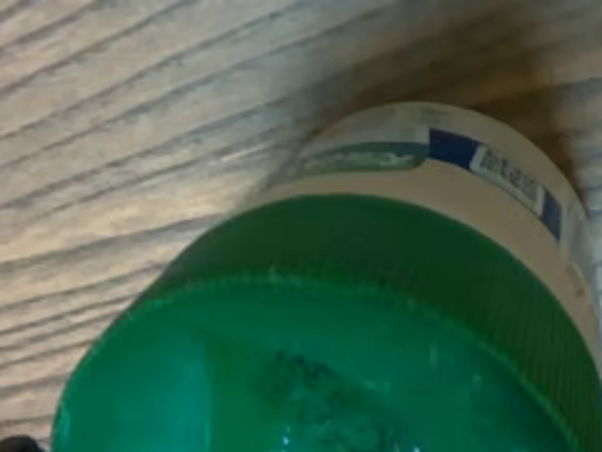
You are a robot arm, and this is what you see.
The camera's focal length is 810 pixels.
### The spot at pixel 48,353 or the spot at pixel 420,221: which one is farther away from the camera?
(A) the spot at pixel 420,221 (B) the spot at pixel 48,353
B

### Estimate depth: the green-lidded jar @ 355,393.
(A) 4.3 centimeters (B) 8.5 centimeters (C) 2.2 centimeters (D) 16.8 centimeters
B

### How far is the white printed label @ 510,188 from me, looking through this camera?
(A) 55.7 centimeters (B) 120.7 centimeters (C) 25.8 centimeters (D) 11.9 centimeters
D

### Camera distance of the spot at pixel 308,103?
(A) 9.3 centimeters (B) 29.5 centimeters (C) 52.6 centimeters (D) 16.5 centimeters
D

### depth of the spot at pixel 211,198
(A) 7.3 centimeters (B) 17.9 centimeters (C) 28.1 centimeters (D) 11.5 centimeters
B

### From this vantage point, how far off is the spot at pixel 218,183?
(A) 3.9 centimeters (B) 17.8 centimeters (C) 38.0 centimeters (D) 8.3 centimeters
B

